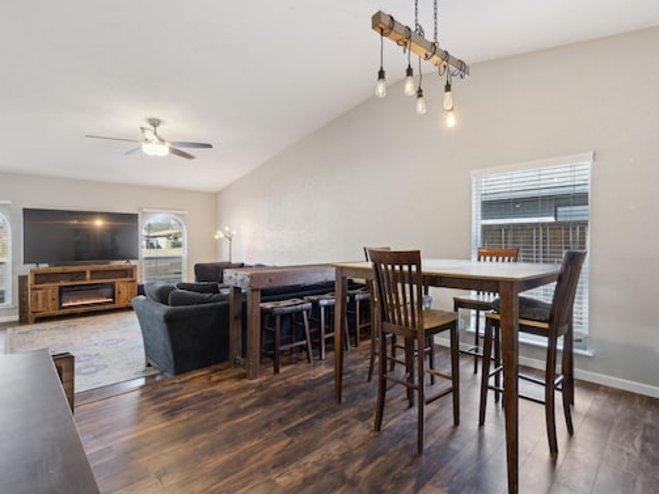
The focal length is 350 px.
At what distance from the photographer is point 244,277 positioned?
3.19m

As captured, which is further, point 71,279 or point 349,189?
point 71,279

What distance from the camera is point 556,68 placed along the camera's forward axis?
316 centimetres

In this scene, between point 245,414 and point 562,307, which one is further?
point 245,414

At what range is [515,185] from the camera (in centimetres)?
348

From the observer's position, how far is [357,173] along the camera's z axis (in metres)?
5.23

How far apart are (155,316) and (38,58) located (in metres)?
2.60

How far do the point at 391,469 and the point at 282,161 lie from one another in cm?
562

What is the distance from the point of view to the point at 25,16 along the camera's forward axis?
9.67ft

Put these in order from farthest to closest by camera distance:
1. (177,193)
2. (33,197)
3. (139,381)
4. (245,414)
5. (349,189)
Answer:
(177,193)
(33,197)
(349,189)
(139,381)
(245,414)

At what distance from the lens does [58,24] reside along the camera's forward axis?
3.06m

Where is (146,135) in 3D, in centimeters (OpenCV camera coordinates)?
(-224, -138, 455)

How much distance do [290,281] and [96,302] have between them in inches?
203

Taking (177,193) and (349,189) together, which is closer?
(349,189)

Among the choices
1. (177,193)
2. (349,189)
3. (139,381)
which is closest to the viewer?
(139,381)

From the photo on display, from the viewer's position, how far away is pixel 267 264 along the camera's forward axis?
23.2ft

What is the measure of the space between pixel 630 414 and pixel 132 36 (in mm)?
5073

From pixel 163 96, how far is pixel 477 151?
3.67 meters

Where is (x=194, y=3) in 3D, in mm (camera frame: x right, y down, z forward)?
(-1090, -1998, 2958)

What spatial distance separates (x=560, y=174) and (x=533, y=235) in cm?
62

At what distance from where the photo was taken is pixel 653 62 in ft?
8.61

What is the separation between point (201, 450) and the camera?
2.19m

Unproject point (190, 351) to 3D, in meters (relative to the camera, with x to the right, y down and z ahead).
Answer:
(-1.25, 0.95, 3.38)
